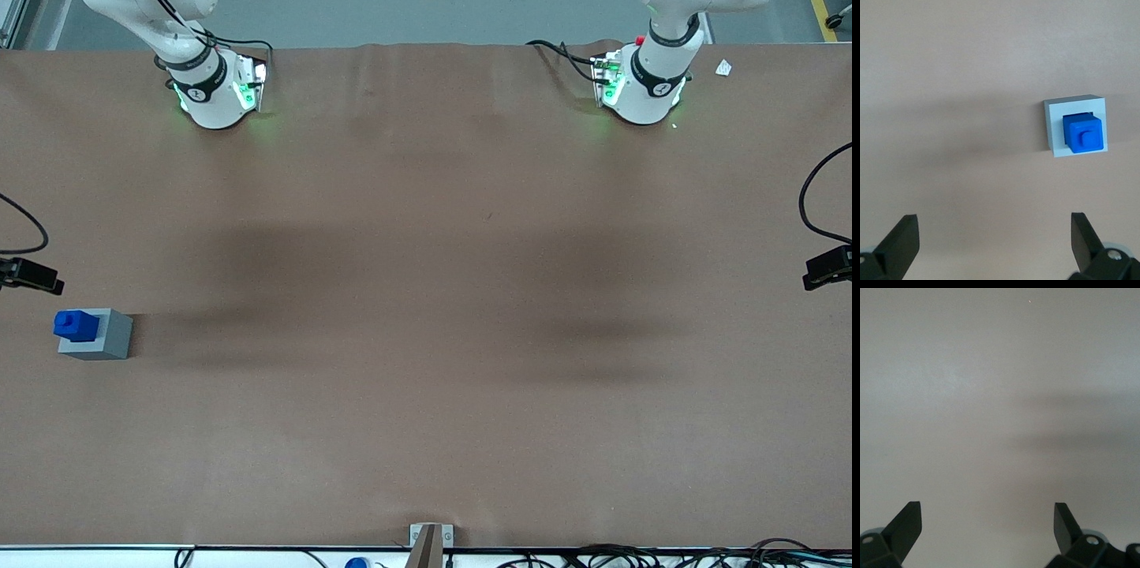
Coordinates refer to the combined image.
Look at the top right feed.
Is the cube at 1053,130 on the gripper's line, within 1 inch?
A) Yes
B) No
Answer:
B
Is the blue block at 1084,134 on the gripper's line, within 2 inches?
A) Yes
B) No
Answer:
B
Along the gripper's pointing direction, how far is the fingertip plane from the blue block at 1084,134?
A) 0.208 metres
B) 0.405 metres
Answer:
A
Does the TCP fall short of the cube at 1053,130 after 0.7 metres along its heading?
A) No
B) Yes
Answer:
A
